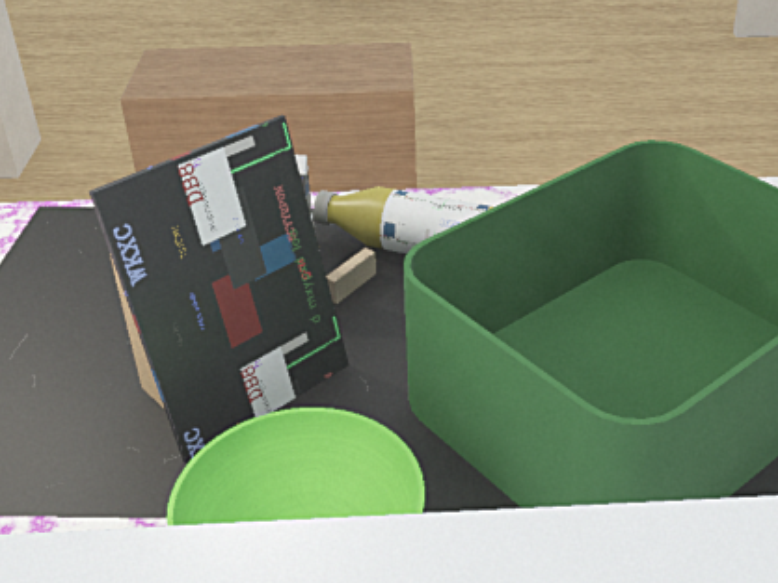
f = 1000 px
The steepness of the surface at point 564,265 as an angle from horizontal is 90°.
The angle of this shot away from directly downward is 53°.
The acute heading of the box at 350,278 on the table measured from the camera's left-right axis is 52°.
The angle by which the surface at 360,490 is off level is 40°.
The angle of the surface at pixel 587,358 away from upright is 90°.
